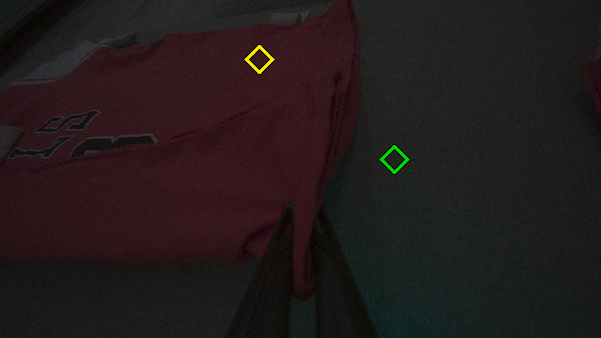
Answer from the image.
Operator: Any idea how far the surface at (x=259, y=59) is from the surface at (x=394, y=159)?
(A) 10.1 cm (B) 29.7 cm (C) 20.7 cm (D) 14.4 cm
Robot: D
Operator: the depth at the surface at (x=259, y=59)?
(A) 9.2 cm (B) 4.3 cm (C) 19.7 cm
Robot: C
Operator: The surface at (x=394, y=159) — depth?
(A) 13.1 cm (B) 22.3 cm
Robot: A
